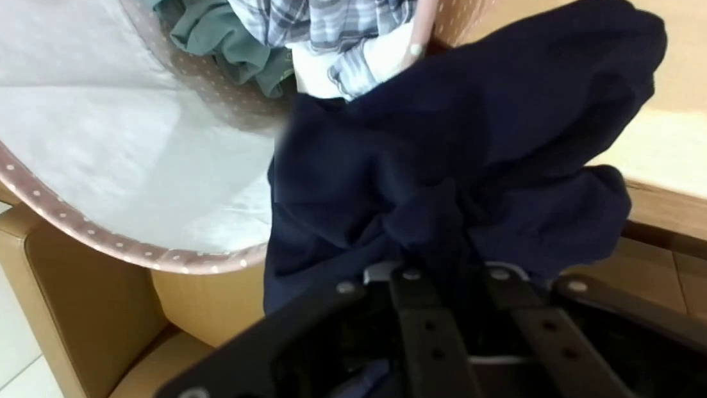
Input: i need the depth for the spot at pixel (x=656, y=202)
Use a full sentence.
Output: The estimated depth of the spot at pixel (x=656, y=202) from the camera is 26.4 in.
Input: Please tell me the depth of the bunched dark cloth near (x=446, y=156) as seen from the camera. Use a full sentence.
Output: The bunched dark cloth near (x=446, y=156) has a depth from the camera of 6.3 in.
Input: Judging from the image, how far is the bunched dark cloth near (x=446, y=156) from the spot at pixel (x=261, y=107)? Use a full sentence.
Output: Going straight from the bunched dark cloth near (x=446, y=156) to the spot at pixel (x=261, y=107) covers 15.5 in.
